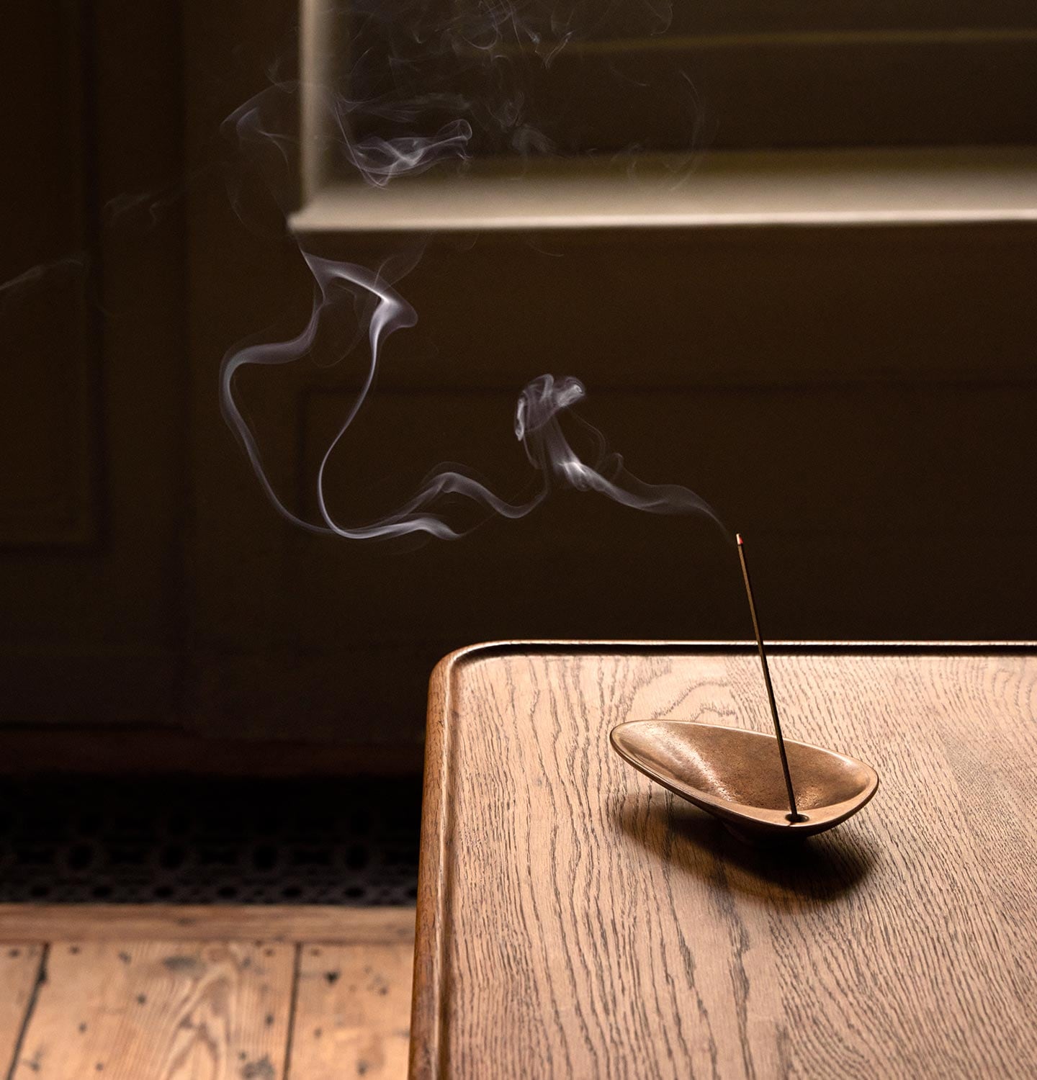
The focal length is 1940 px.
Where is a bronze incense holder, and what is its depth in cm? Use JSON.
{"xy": [750, 767], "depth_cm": 94.3}
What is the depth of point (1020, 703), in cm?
105.4
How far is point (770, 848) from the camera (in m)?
0.895
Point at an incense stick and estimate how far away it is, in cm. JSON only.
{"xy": [766, 680], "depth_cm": 94.3}
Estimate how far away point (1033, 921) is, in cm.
85.3
